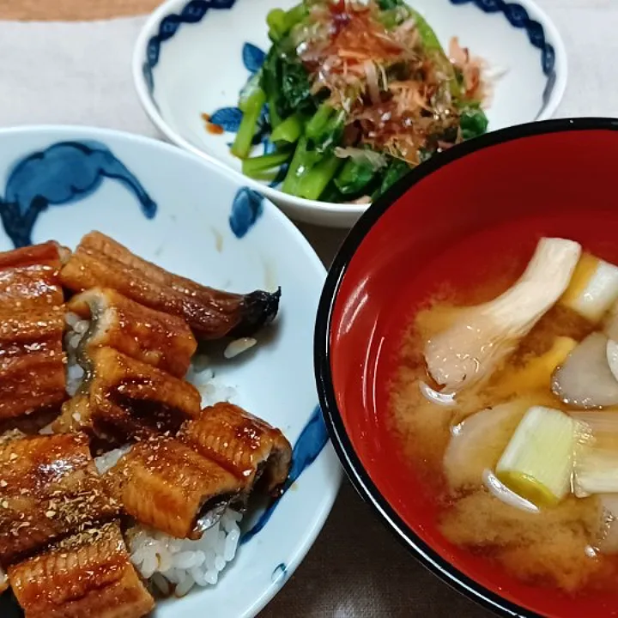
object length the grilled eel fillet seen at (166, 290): 0.050 m
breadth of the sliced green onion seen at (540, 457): 0.015 m
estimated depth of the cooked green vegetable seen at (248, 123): 0.378 m
